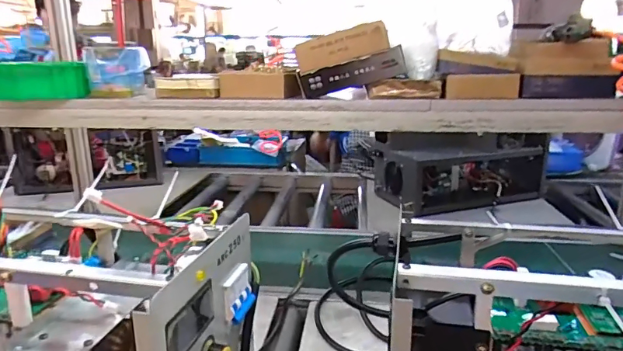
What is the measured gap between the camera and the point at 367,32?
0.808 m

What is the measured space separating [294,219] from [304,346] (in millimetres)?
1443

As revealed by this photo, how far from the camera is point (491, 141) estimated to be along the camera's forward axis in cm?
145.9

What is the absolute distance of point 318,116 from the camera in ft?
2.792

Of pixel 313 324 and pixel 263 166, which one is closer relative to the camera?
pixel 313 324

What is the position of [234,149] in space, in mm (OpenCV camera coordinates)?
(-349, -118, 2000)

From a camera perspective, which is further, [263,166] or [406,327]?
[263,166]

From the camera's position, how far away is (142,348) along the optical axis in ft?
1.072

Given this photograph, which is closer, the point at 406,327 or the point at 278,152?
the point at 406,327

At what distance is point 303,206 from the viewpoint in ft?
7.343

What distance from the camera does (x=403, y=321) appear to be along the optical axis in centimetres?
33.8

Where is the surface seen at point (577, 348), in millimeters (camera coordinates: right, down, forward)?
(214, 139, 356)

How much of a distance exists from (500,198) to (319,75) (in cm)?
86.8

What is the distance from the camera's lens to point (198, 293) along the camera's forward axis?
0.388m

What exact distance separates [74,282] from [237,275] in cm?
15.3

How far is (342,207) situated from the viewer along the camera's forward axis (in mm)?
2027

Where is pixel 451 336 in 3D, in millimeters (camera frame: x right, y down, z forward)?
(121, 139, 381)

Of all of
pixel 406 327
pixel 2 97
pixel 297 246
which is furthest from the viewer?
pixel 297 246

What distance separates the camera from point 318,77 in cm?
84.4

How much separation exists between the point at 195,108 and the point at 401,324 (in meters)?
0.677

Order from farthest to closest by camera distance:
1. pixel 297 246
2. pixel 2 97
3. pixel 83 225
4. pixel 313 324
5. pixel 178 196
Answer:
pixel 178 196 → pixel 297 246 → pixel 2 97 → pixel 313 324 → pixel 83 225

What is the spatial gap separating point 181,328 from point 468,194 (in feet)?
4.418

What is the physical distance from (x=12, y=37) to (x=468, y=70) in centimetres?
169.7
